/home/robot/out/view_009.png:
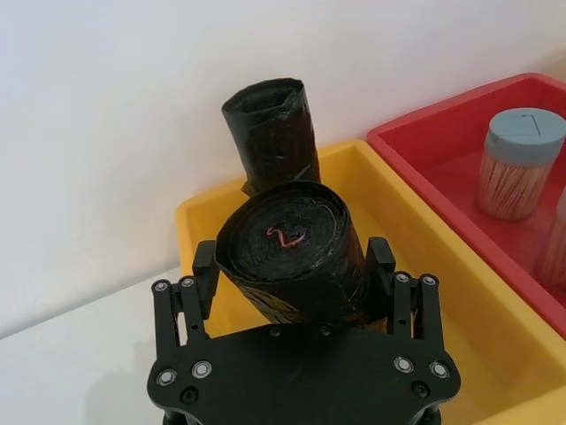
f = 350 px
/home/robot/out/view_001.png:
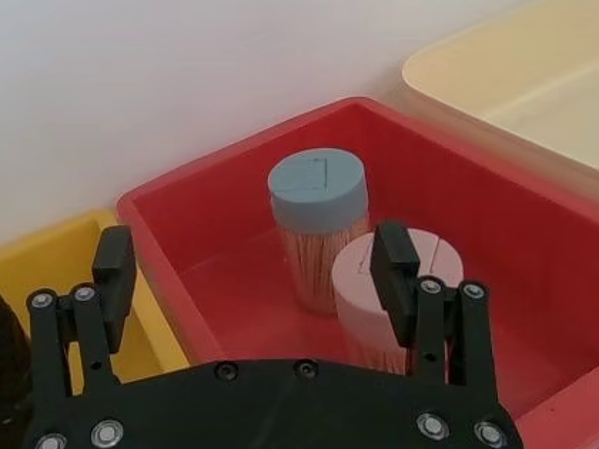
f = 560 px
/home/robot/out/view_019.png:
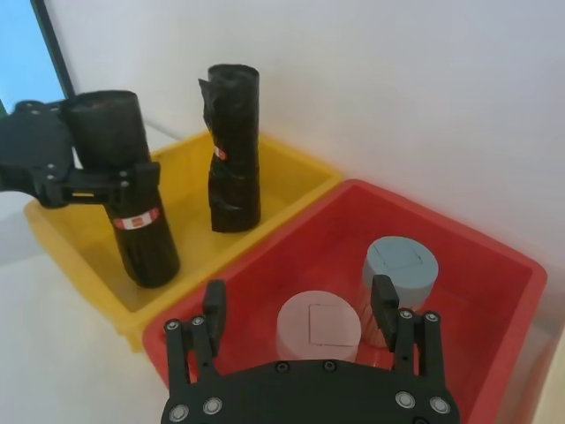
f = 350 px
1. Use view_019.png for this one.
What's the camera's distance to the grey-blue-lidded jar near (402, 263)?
9.4 in
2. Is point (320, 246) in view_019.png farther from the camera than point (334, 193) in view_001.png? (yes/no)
yes
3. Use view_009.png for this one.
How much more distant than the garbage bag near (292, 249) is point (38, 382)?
6.4 in
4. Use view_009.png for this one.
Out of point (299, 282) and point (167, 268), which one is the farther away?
point (167, 268)
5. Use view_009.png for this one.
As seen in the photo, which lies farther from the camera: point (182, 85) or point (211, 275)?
point (182, 85)
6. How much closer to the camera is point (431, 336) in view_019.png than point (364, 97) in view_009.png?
6.8 in
